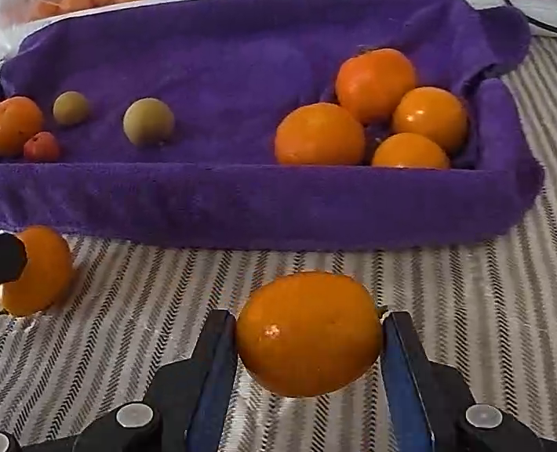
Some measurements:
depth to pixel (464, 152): 20 centimetres
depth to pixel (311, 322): 11 centimetres
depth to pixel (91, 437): 7 centimetres
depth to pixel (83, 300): 20 centimetres
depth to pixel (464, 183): 17 centimetres
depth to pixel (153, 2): 35 centimetres
